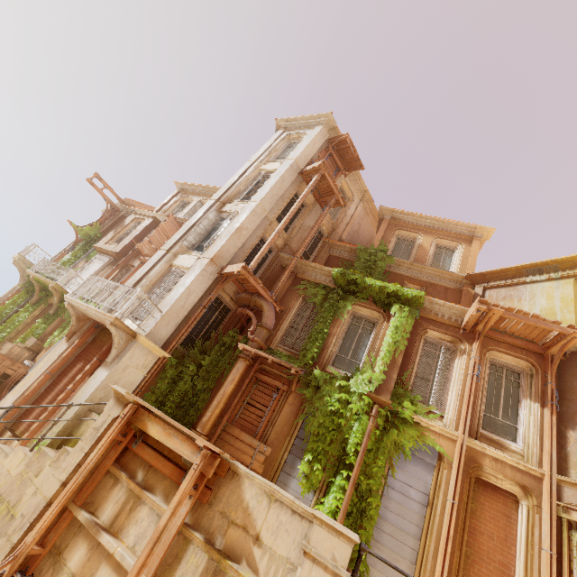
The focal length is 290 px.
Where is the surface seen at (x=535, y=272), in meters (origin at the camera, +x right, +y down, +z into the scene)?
(10.68, -0.68, 12.50)

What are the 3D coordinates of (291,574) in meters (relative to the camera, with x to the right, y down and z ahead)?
(0.04, 3.78, 3.81)

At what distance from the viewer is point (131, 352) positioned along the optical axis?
935 cm

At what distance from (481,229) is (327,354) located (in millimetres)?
12307

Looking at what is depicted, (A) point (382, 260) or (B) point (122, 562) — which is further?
(A) point (382, 260)

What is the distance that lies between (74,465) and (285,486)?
6221 millimetres

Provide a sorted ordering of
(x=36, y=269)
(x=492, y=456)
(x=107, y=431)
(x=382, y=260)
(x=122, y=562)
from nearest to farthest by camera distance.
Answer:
1. (x=122, y=562)
2. (x=107, y=431)
3. (x=492, y=456)
4. (x=382, y=260)
5. (x=36, y=269)

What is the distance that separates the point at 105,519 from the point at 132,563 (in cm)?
90

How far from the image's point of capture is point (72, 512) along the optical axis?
4.63 m

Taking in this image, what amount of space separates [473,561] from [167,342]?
11012 mm

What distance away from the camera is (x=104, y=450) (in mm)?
4863

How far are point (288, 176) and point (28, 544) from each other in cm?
1499

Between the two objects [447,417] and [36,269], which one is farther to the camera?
[36,269]

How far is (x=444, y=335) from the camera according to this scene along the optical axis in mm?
11094

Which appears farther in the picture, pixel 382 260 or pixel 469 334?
pixel 382 260

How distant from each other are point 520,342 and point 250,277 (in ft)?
33.2

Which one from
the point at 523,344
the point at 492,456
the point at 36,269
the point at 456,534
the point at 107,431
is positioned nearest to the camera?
the point at 107,431

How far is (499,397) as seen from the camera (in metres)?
9.91

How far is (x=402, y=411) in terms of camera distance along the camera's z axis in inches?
371

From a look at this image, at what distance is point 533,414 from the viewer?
9180 millimetres

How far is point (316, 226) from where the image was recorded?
14289 millimetres

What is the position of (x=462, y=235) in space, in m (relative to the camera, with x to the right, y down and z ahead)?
(10.09, -3.07, 16.78)

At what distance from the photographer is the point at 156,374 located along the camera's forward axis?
9.98m
